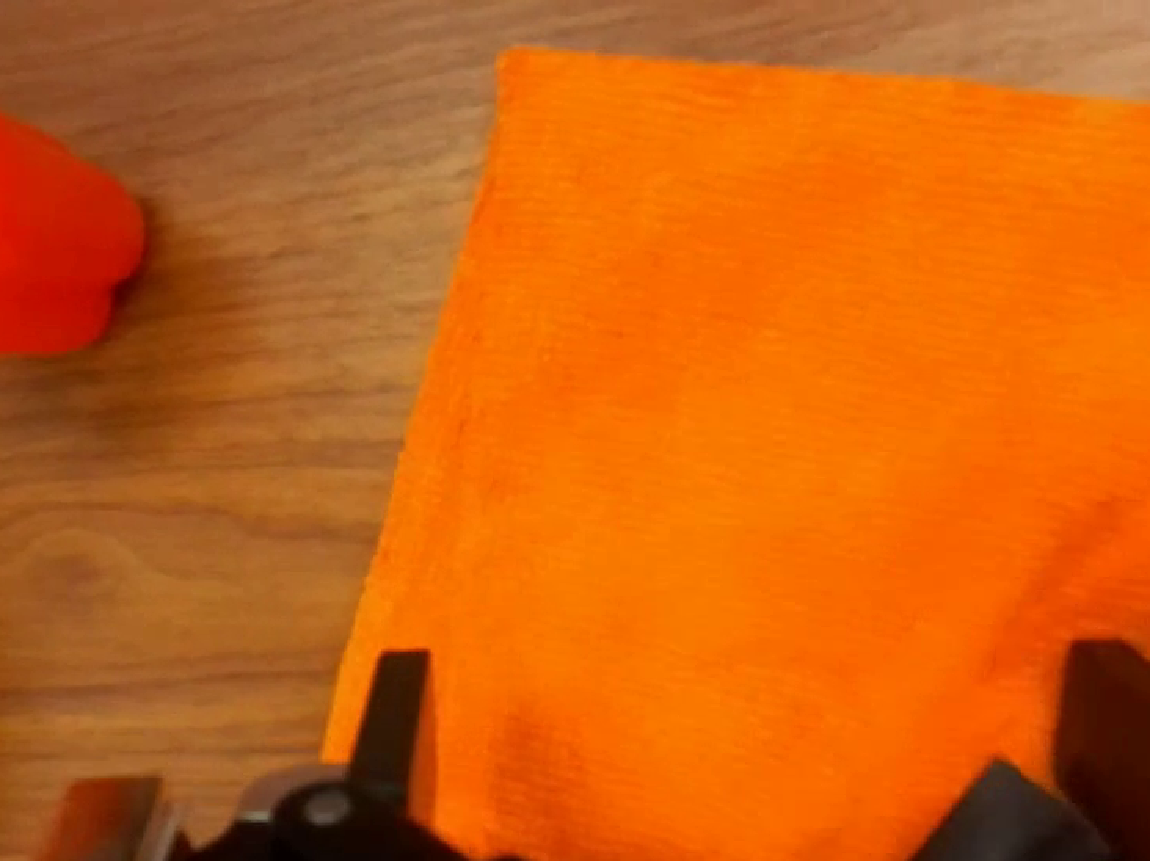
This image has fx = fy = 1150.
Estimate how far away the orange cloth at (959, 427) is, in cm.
18.0
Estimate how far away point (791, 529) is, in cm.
18.7
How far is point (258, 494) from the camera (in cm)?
21.7
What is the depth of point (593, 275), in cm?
19.4
